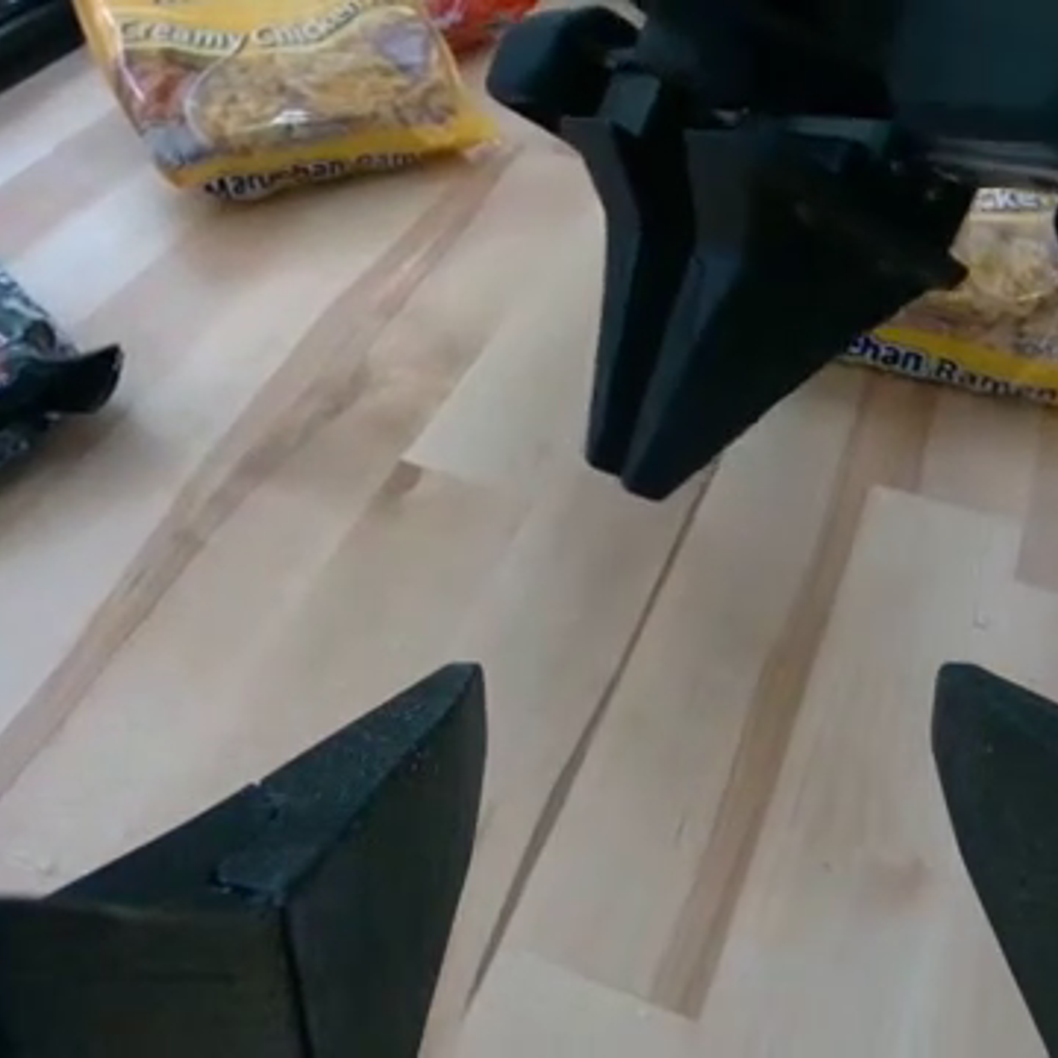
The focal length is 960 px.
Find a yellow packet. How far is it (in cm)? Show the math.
Position in the image: (280, 92)
Edge pixels: (121, 99), (474, 99)
Size in pixels = 474 - 121 = 353 px
Physical size ≈ 12.7 cm
Distance from the camera = focal length * physical size / size in pixels = 960 * 12.7 / 353 = 34.5 cm
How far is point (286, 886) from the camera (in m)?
0.060
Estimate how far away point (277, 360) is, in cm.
30.7
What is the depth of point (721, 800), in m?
0.217
